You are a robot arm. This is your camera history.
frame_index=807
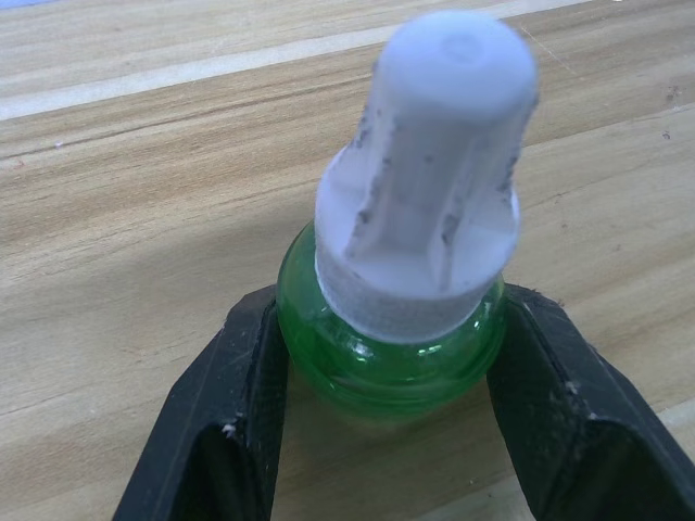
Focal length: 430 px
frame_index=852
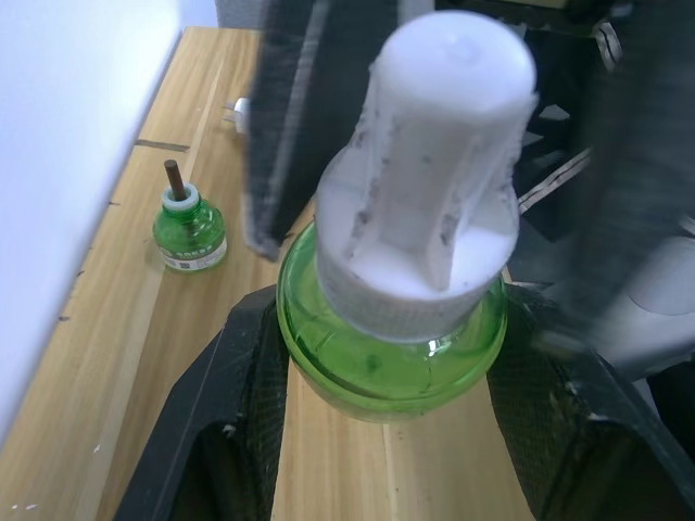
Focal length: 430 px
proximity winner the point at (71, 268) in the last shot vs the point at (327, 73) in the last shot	point at (327, 73) in the last shot
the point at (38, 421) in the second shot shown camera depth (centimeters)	23.5
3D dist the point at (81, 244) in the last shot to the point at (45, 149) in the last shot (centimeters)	6.8
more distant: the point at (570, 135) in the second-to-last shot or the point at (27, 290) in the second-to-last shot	point at (570, 135) in the second-to-last shot
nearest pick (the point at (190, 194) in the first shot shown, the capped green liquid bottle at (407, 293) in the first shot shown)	capped green liquid bottle at (407, 293) in the first shot shown
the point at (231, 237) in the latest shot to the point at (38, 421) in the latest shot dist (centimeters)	15.8
